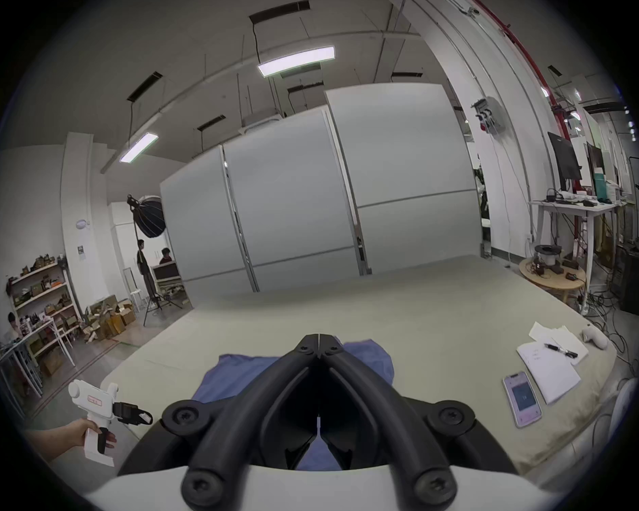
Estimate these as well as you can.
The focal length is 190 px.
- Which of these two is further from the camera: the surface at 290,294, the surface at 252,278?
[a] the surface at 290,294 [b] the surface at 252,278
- b
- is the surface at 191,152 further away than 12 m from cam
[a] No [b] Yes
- a
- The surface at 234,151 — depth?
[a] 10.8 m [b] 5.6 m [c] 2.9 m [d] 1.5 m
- d
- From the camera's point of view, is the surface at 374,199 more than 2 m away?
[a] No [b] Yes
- a
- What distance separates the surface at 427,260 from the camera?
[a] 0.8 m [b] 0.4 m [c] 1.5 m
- c
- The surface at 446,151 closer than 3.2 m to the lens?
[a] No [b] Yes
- b
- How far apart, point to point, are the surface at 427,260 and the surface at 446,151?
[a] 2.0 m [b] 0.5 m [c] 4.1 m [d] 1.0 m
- d
